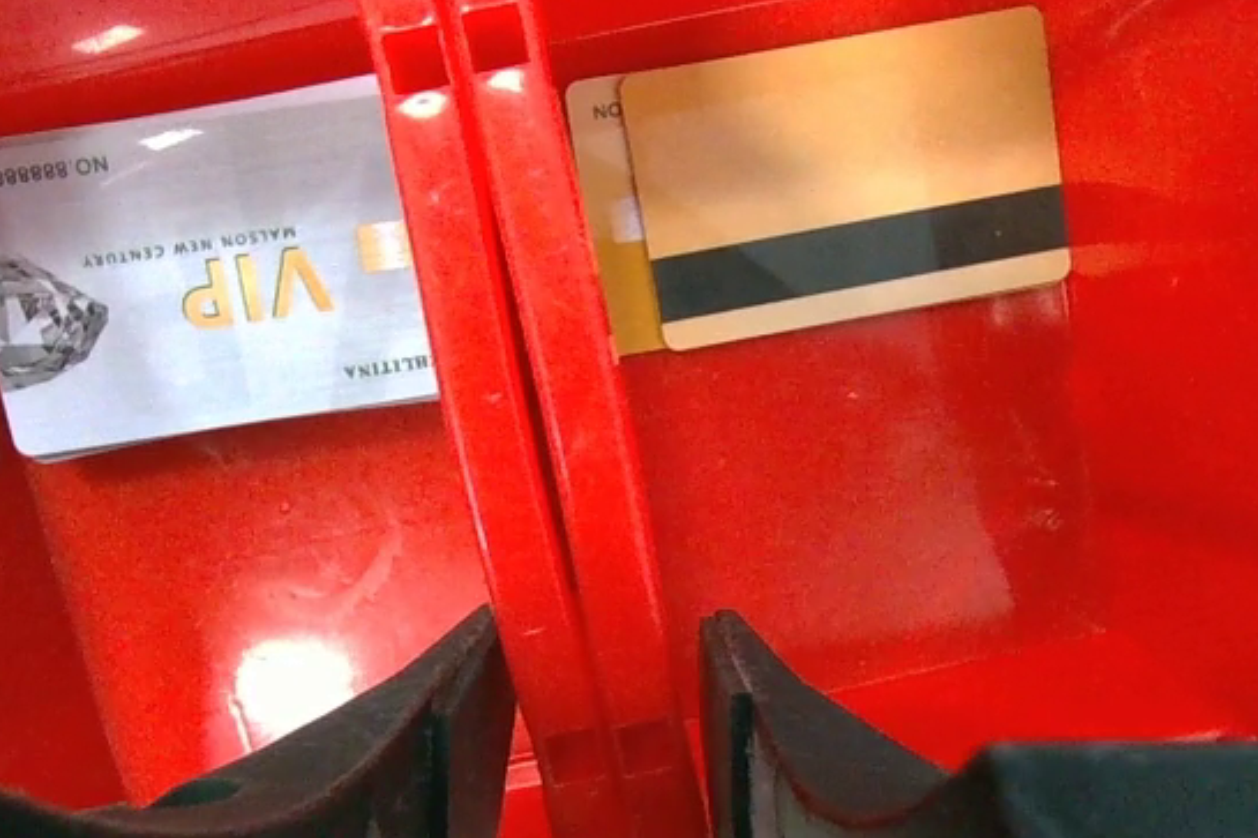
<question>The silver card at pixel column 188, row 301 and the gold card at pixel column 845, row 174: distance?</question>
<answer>12.4 cm</answer>
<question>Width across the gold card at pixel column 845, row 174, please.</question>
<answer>5.2 cm</answer>
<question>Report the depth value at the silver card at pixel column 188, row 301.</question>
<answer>16.0 cm</answer>
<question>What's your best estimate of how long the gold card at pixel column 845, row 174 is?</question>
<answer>8.4 cm</answer>
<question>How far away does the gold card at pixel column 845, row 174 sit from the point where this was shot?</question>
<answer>17.5 cm</answer>
